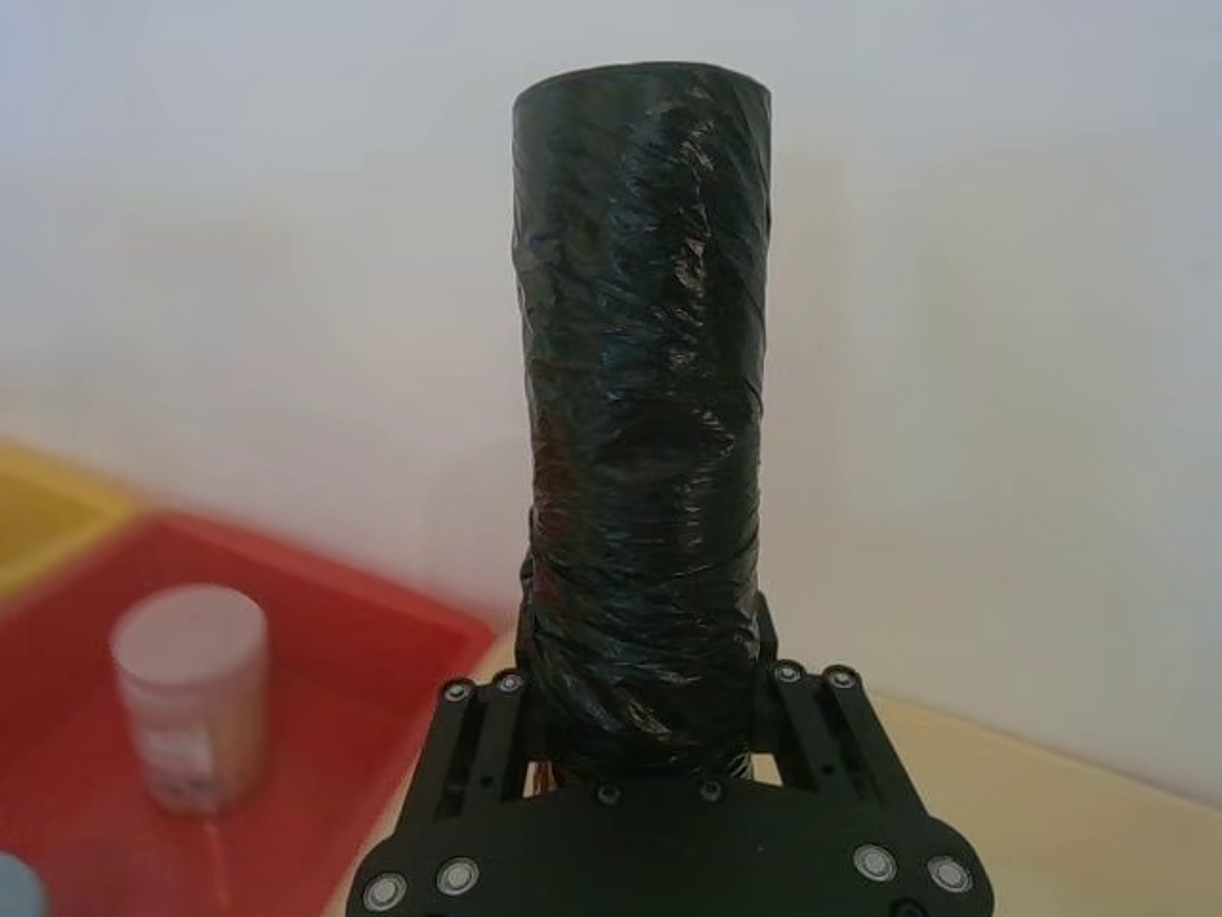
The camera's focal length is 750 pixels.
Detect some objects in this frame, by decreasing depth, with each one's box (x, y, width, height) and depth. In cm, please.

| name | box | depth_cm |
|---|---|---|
| yellow plastic tray | [0, 439, 136, 161] | 34.6 |
| red plastic tray | [0, 514, 491, 403] | 34.0 |
| white plastic jar | [111, 585, 158, 229] | 26.2 |

